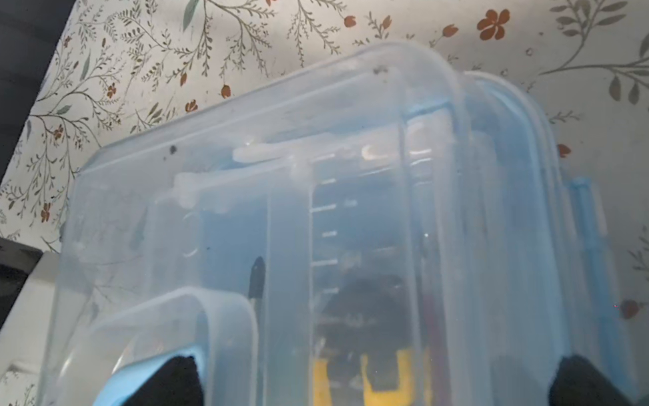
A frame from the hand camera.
In the real scene, point column 457, row 54 and point column 193, row 97 are separated by 8.5 in, point to point.
The distance from point column 8, row 269 to point column 385, row 1 is 8.2 in.
Measured from the camera, point column 8, row 269 is 6.3 in away.
Behind point column 457, row 54, at a greater camera distance, sits point column 15, row 187, by 11.9 in.
The camera sees point column 93, row 2 at a depth of 19.4 in.
Comparing point column 385, row 1 with point column 193, row 97, the object at greater depth is point column 193, row 97.
